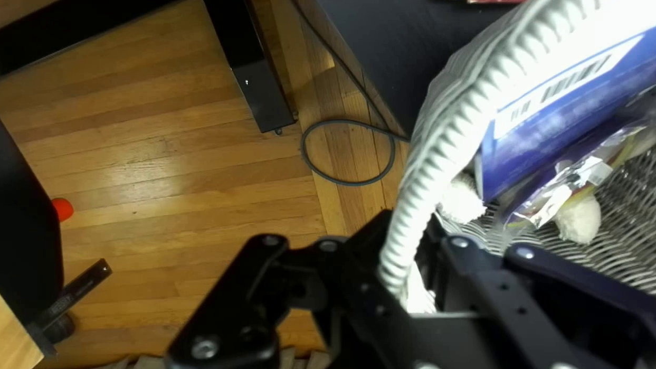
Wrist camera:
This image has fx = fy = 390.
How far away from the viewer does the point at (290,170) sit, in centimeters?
Depth: 94.8 centimeters.
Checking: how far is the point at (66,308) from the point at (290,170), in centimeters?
It's about 63.9 centimeters.
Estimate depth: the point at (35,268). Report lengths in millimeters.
232 millimeters.
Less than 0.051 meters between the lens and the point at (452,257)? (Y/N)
N
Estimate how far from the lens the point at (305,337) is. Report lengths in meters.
Roughly 0.116 meters from the viewpoint.
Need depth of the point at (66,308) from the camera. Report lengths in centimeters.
The camera is 34.1 centimeters from the point at (66,308).
